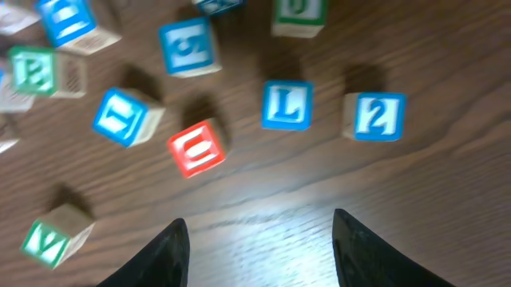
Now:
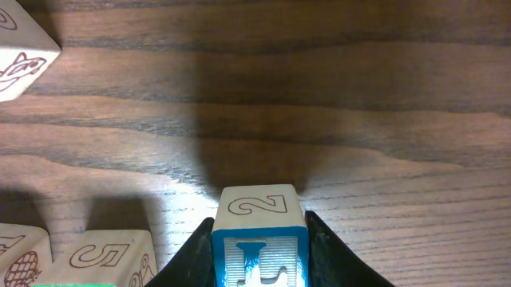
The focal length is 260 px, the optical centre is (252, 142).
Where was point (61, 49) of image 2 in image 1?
[95, 221]
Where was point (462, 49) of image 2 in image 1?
[257, 171]
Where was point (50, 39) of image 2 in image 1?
[90, 219]
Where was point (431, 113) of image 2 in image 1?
[258, 200]
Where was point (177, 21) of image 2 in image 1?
[136, 197]
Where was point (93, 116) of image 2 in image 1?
[114, 244]
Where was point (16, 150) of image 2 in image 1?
[86, 268]
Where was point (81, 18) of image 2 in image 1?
[100, 207]
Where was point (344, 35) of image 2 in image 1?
[204, 181]
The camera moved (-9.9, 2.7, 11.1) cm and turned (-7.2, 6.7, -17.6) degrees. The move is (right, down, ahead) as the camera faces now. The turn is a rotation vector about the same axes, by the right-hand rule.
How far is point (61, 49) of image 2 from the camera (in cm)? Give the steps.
Same point in image 1: (95, 221)
Lens distortion: small
With the camera's turn undone = (95, 221) rotated by (7.2, -6.7, 17.6) degrees = (41, 133)
Shift in y = 133 - 49 = 84 px
Pixels from centre = 133 - 142 = -9 px
Depth = (focal length * move down - pixels from centre * move ahead) / shift = (260 * 2.7 - (-9) * 11.1) / 84 = (702 - (-99.9)) / 84 = 801.9 / 84 = 9.5 cm
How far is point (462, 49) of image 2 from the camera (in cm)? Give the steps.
Same point in image 1: (257, 171)
Lens distortion: small
With the camera's turn undone = (257, 171) rotated by (7.2, -6.7, 17.6) degrees = (223, 134)
Shift in x = 223 - 462 = -239 px
Pixels from centre = 223 - 252 = -29 px
Depth = (focal length * move right - pixels from centre * move ahead) / shift = (260 * (-9.9) - (-29) * 11.1) / (-239) = (-2574 - (-321.9)) / (-239) = -2252.1 / (-239) = 9.4 cm
